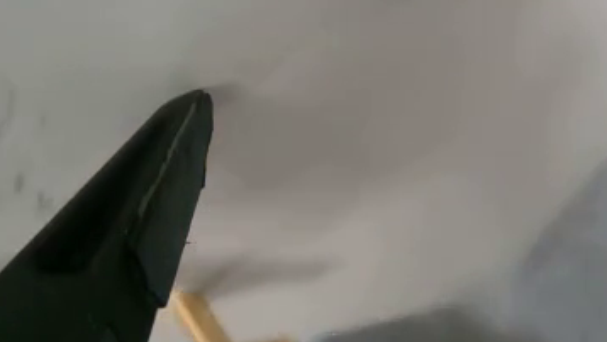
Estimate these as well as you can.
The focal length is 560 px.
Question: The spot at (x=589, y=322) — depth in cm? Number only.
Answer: 63.1

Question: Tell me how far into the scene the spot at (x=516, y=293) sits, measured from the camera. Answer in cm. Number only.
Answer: 68.9

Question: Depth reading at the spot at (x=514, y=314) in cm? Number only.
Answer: 68.5

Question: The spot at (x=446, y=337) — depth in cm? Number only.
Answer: 73.0

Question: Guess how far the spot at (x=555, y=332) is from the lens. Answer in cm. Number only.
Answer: 65.1

